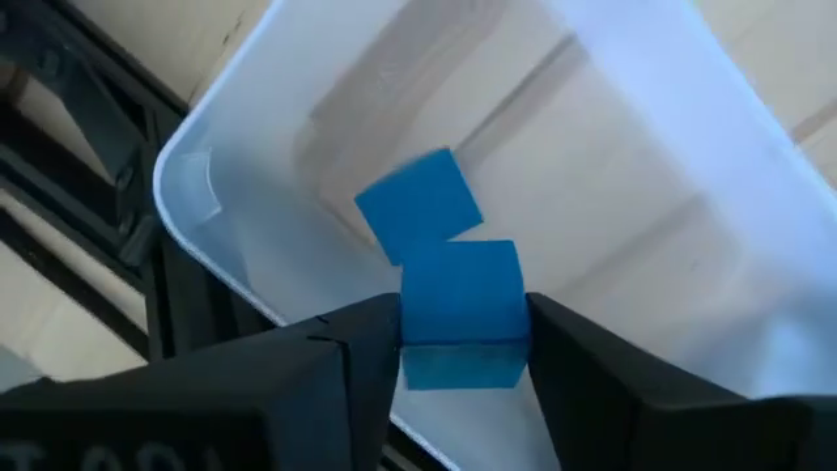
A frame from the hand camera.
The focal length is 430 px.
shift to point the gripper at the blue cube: 0.1 cm left, 0.6 cm up.
